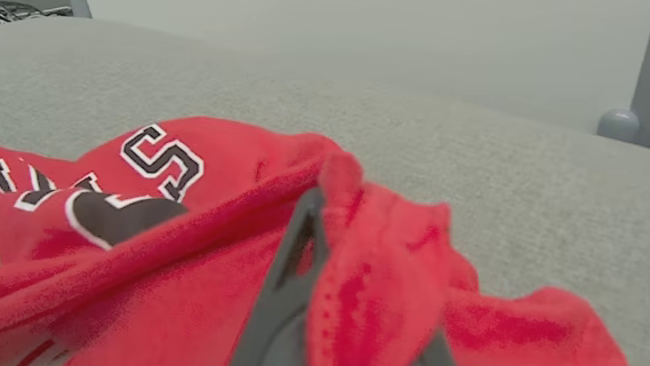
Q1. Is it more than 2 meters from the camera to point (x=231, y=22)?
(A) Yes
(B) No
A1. (B) No

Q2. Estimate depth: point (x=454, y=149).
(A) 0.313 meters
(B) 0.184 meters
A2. (A) 0.313 meters

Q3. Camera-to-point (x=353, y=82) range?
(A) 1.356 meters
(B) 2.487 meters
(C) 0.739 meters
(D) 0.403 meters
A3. (D) 0.403 meters

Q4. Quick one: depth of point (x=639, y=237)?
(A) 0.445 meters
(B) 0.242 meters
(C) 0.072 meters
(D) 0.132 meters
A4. (B) 0.242 meters

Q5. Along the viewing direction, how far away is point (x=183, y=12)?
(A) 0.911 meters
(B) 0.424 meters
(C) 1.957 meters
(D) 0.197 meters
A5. (A) 0.911 meters

